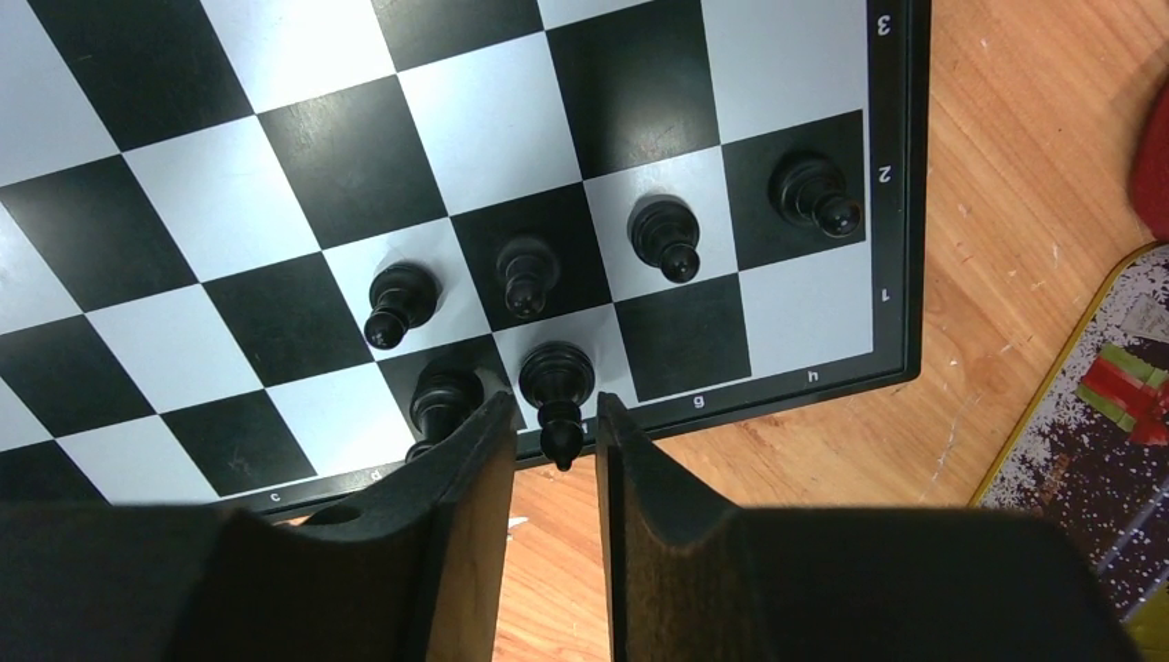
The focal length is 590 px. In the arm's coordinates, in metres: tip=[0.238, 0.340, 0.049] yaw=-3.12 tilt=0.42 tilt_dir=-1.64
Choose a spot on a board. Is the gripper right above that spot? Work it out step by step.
Board: pixel (261, 145)
Where the gripper would land: (555, 404)
Gap right in the picture ~ -0.062 m
Gap up in the picture ~ 0.062 m
Picture right, in the arm's axes = (cos(yaw), sin(yaw)) = (cos(-3.12), sin(-3.12)) = (-1.000, -0.022)
Picture up, in the arm's axes = (-sin(yaw), cos(yaw)) = (0.022, -1.000)
Move = gap right * picture right + gap up * picture up = -0.062 * (-1.000, -0.022) + 0.062 * (0.022, -1.000) = (0.063, -0.061) m
Goal = tip + move = (0.238, 0.340) + (0.063, -0.061) = (0.301, 0.279) m
Length of the move = sqrt(0.063**2 + (-0.061)**2) = 0.088 m
Lined up (within 0.02 m)? 0.088 >= 0.02, so no
